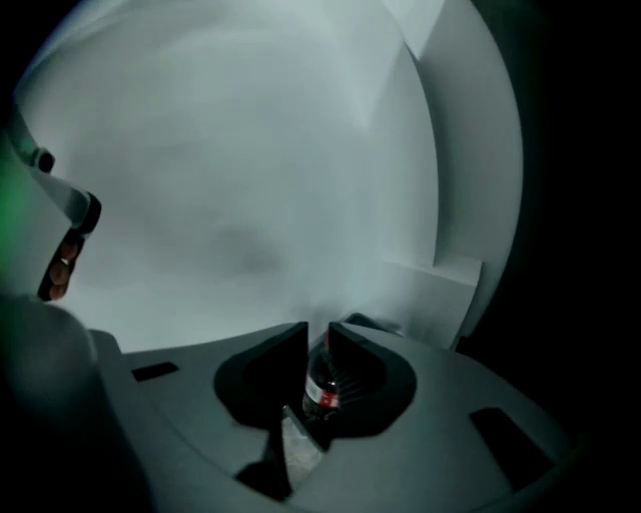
I want the one farther from the camera, point <370, 141> or point <338, 297>. Tell me briefly.
Answer: Point <338, 297>.
If I drew a straight line from point <278, 316> to point <410, 268>, how long would it be? Tell me briefly.
Answer: About 0.306 m, straight-line.
Give the depth of point <410, 268> relative to the camera. Answer in a sentence.
Answer: It's roughly 0.318 m from the lens.
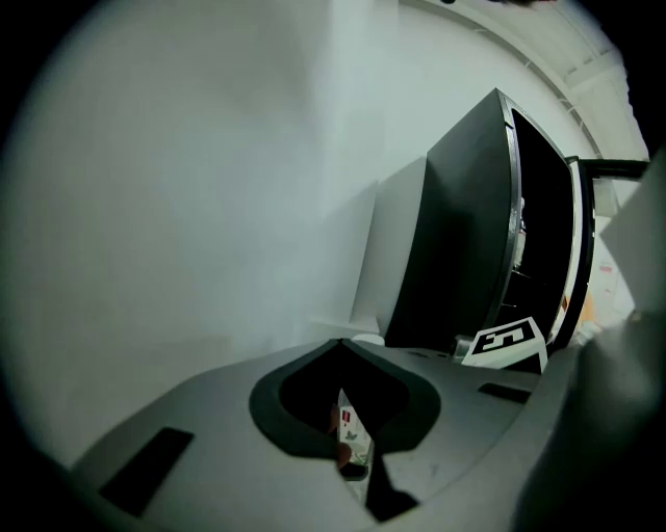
I want the one farther from the camera, the dark fridge at <468, 240> or point <319, 231>. Tell me briefly.
Answer: Point <319, 231>.
If I drew a straight line from the dark fridge at <468, 240> to point <356, 188>, how long would it be? Tell me briefly.
Answer: About 0.294 m, straight-line.
Give the depth of point <377, 262> relative to the camera. Answer in a sentence.
Answer: It's roughly 0.504 m from the lens.
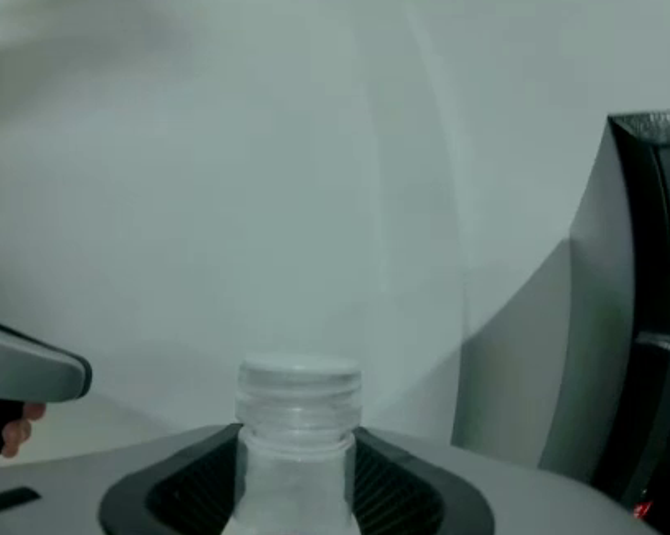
I want the one farther from the camera, point <396, 361> or point <165, 381>. Tell me briefly.
Answer: Point <396, 361>.
If I drew a straight line from point <411, 197> to point <432, 127>, how long would it be? Tell me briefly.
Answer: About 0.145 m, straight-line.
Give the depth of point <411, 197> relative to the camera. Answer in a sentence.
Answer: It's roughly 0.479 m from the lens.
